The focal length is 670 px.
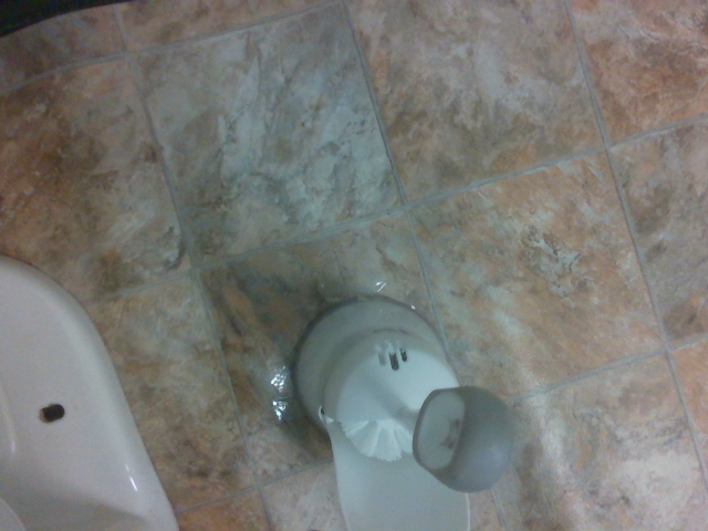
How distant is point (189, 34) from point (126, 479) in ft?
1.290

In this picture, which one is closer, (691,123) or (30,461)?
(30,461)

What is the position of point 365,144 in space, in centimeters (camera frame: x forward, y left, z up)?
(61.7, -0.9, 10.5)

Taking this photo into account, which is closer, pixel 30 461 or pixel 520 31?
pixel 30 461

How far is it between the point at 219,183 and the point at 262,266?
0.084 metres

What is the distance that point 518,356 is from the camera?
2.052ft

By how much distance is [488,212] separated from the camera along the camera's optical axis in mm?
625

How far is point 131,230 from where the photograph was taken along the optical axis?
0.601 m

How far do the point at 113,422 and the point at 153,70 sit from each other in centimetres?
31.1

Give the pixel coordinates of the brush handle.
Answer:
[464,438]

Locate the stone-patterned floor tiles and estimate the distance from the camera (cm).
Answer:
[487, 99], 62.5 cm

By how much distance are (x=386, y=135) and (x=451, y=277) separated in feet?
0.474

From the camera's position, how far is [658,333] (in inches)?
25.10

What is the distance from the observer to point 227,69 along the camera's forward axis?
0.607m

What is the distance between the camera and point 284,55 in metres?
0.610

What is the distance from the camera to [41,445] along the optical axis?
57.6 cm

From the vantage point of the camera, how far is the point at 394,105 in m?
0.618

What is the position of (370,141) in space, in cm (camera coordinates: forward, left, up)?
(61.7, -1.3, 10.8)
